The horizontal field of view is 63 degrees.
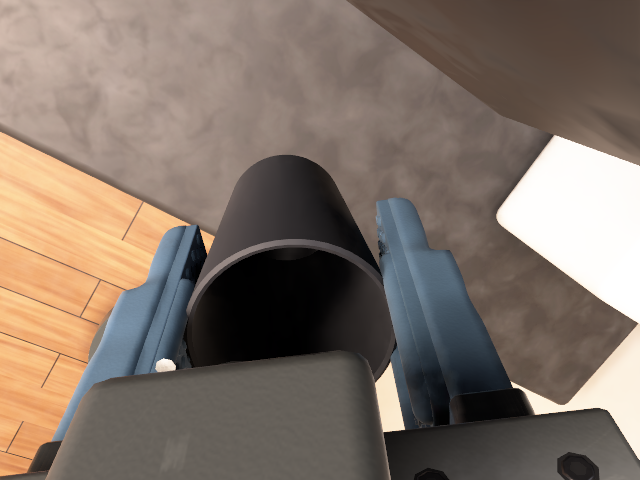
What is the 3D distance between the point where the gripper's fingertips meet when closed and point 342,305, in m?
0.02

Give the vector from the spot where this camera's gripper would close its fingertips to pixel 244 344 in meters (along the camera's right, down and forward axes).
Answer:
(-0.014, 0.027, -0.006)

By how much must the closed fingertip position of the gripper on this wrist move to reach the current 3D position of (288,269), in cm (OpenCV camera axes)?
(-0.4, 0.8, 3.9)

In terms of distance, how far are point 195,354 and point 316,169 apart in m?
0.08

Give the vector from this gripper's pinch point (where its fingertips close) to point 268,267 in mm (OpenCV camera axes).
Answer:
(-11, 7, 37)

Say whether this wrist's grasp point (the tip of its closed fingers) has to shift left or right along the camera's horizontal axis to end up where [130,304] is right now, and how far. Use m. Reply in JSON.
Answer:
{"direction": "left", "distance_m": 0.036}

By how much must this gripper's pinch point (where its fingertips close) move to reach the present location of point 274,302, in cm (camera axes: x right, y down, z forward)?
(-0.8, 1.8, 1.9)

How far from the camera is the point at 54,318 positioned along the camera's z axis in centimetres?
141.3

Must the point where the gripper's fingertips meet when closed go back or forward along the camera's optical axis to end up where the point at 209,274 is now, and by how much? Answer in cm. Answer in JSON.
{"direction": "back", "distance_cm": 4.1}

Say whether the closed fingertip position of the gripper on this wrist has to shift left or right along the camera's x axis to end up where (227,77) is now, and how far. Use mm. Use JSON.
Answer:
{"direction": "left", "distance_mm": 90}

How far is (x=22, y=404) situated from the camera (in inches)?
59.02

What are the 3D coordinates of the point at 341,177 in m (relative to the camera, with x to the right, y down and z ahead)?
(0.025, -0.074, 0.619)

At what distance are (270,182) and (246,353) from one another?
5.1cm

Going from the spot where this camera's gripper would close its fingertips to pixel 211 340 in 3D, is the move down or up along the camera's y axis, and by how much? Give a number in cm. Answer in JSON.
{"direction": "down", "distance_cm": 2.3}

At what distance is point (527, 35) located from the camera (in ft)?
0.38

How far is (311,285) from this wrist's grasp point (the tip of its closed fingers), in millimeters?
30

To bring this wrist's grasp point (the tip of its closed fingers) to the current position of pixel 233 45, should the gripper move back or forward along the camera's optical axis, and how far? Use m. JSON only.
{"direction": "forward", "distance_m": 0.381}

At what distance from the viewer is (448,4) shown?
13.1 centimetres

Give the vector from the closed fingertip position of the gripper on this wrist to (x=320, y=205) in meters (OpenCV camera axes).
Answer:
(0.008, -0.013, -0.016)

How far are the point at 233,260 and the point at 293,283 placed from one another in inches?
2.94
